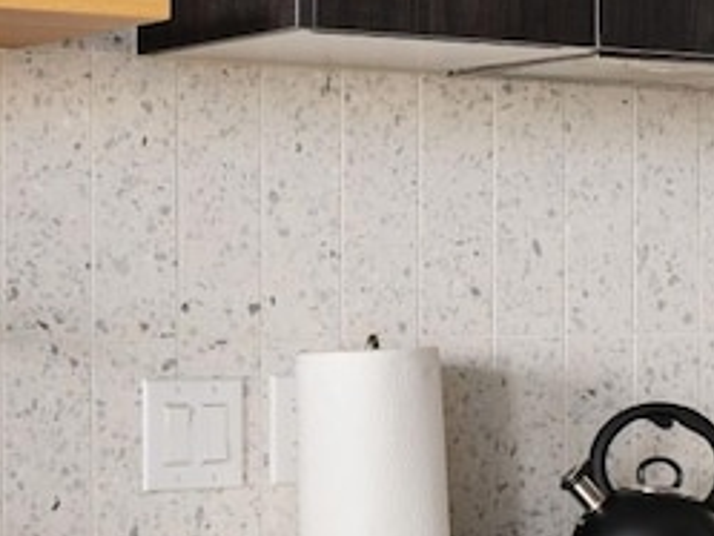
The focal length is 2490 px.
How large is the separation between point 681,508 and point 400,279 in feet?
1.52

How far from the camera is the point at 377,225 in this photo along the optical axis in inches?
123

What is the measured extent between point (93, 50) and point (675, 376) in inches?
37.5

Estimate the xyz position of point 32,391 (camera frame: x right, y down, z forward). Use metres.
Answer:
(-0.37, 0.14, 2.88)

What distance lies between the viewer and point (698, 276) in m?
3.40

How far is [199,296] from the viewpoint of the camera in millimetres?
2996

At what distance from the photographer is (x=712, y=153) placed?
135 inches

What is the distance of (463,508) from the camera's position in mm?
3193

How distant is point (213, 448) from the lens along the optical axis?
3.00 metres

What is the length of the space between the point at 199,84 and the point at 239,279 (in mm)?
240

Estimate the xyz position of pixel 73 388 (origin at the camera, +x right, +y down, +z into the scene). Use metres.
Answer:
(-0.33, 0.14, 2.91)

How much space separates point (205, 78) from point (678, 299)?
767 mm

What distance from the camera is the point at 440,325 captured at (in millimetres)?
3177

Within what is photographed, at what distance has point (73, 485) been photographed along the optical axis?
290 centimetres

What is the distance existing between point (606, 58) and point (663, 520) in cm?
56

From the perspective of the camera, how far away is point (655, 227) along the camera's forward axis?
11.0 feet

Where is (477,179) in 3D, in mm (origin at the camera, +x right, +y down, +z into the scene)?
(155, -114, 3214)

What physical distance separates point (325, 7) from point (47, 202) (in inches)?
16.7
